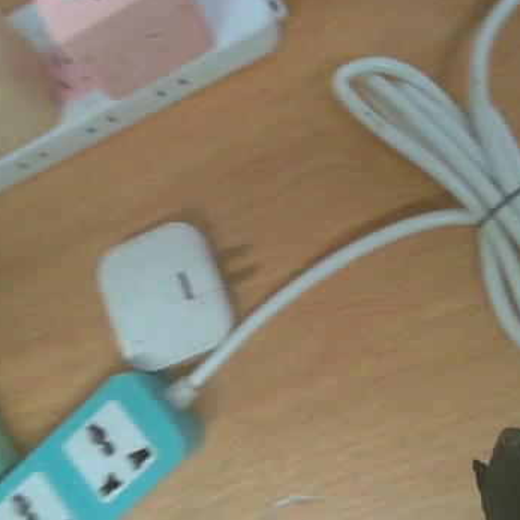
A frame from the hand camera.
Which direction, right or left as seen in the image, should the small plug at x=165, y=294 be nudged to get it farther from the teal strip at x=72, y=481?
Answer: right
A crop window is centered on the teal strip at x=72, y=481. To re-center it on the small plug at x=165, y=294, which way should it slide, right or left?
Answer: right
Discarding the one that sits lower in the picture, which of the small plug at x=165, y=294 or the teal strip at x=72, y=481 is kept?
Answer: the small plug
